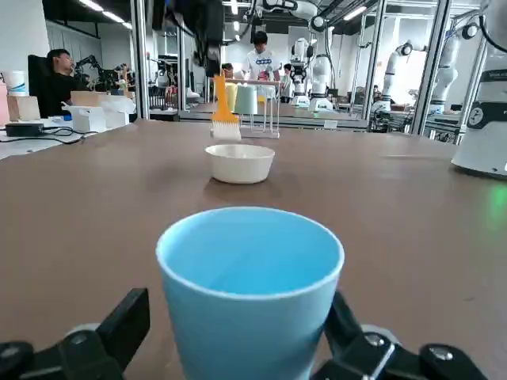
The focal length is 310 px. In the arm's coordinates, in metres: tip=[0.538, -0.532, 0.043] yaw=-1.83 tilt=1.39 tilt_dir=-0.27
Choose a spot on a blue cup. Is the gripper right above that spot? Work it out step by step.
Blue cup: at (241, 336)
Going straight down, the gripper lands at: (236, 366)
Error right in the image ≈ 0.003 m
Error up in the image ≈ -0.050 m (measured parallel to the ground, though from here the point appears above the landing spot)
Image right, in the arm's axes = (cos(yaw), sin(yaw)) = (cos(-1.83), sin(-1.83)) = (-0.256, -0.967)
Image up, in the arm's axes = (-sin(yaw), cos(yaw)) = (0.967, -0.256)
Move = error right × image right + error up × image up = 0.003 × (-0.256, -0.967) + (-0.050) × (0.967, -0.256) = (-0.049, 0.010) m
Target = tip + move = (0.538, -0.532) + (-0.049, 0.010) = (0.489, -0.522) m
Length of the move = √((-0.049)² + 0.010²) = 0.050 m
Lined up (within 0.02 m)? 0.050 ≥ 0.02, so no
